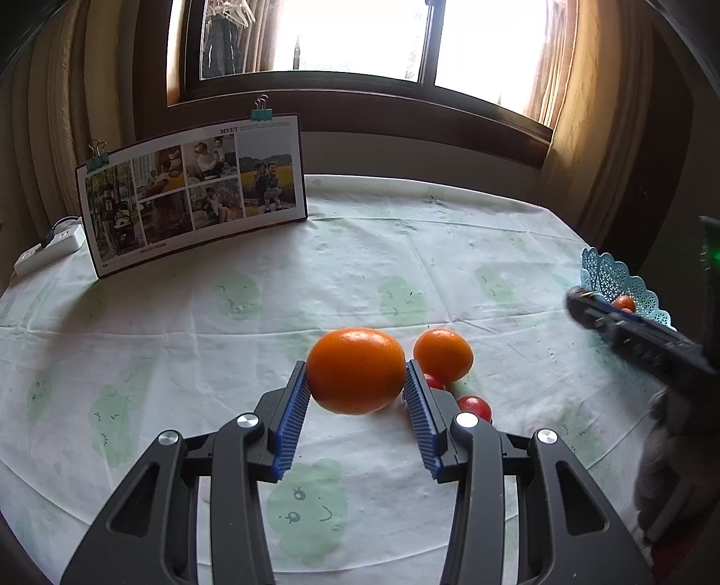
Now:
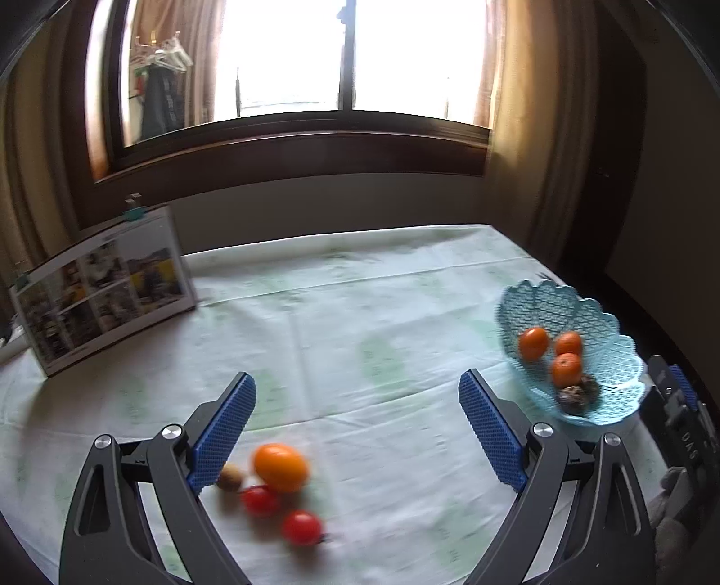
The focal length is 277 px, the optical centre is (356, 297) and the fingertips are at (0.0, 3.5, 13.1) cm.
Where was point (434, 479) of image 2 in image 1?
[552, 382]
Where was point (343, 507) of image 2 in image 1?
[492, 400]
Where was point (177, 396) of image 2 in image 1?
[301, 293]
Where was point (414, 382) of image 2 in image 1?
[523, 306]
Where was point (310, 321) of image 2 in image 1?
[429, 245]
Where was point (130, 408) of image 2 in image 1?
[233, 304]
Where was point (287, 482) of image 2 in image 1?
[458, 365]
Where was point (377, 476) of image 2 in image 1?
[512, 374]
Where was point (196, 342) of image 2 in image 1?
[315, 247]
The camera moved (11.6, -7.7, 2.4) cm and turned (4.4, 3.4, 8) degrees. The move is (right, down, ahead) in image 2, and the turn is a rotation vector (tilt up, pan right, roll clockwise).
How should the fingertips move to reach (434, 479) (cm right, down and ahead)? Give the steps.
Match in image 1: (552, 382)
Lens distortion: too large to triangulate
Depth by eye ≈ 17.9 cm
Right of the camera ≈ 6.2 cm
Down from the camera ≈ 14.5 cm
Offset = (right, down, depth) - fingertips = (6.2, 14.5, 17.9) - (0.0, 3.5, 13.1) = (6.2, 11.0, 4.8) cm
Would the fingertips close on that exact spot? no
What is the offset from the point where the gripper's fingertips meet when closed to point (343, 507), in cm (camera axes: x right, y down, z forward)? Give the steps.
Match in image 1: (492, 400)
Lens distortion: too large to triangulate
Depth by eye ≈ 16.2 cm
Right of the camera ≈ -1.0 cm
Down from the camera ≈ 15.6 cm
Offset = (right, down, depth) - fingertips = (-1.0, 15.6, 16.2) - (0.0, 3.5, 13.1) = (-1.0, 12.1, 3.1) cm
Would the fingertips close on that exact spot? no
